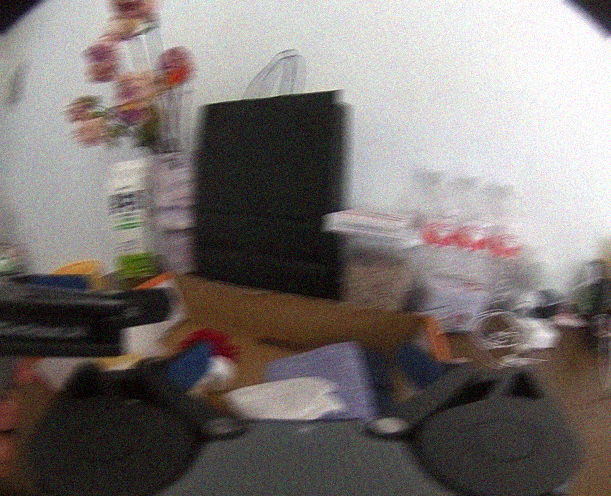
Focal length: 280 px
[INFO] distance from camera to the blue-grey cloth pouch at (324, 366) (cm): 25.9
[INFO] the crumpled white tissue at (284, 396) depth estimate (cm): 19.0
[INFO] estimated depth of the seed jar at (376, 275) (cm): 40.7
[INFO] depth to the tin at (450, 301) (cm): 37.1
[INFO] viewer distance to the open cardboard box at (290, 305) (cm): 31.5
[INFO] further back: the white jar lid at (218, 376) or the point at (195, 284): point at (195, 284)
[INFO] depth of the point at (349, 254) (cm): 41.5
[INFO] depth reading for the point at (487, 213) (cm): 40.4
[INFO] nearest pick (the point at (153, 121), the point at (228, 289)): point at (228, 289)
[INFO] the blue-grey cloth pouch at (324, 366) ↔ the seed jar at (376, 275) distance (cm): 19.1
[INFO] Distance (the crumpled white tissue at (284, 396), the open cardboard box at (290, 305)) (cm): 13.6
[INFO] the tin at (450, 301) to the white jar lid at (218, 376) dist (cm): 32.0
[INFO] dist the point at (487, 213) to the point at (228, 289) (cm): 42.4
